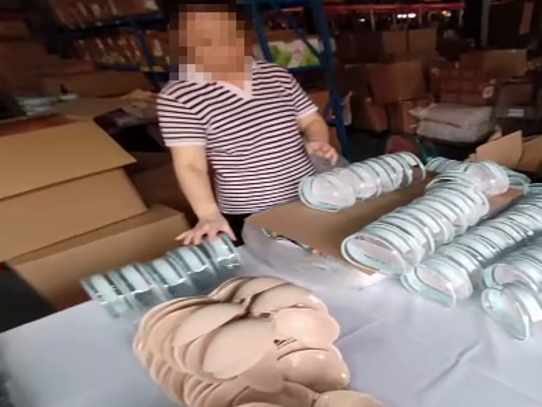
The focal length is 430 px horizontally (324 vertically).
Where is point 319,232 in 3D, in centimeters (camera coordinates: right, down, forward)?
(12.9, 10.1, 118.3)

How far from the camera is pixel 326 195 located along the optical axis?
50.31 inches

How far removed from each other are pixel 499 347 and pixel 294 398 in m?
0.407

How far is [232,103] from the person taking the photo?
1.458 metres

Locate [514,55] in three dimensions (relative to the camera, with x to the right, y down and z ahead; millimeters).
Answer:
(2203, -1800, 3937)

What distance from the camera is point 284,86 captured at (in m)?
1.522

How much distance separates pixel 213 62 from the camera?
1.271 meters

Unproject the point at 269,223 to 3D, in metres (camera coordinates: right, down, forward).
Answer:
(0.002, 0.081, 1.303)

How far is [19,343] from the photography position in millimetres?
1176

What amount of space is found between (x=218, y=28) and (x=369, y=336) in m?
1.067

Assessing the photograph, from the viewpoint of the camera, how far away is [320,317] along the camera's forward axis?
0.770 metres

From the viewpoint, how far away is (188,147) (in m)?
1.498

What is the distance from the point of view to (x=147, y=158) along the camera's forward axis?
319.9cm

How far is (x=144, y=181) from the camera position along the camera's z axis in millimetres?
3013

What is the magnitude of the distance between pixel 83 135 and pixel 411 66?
3.414 metres
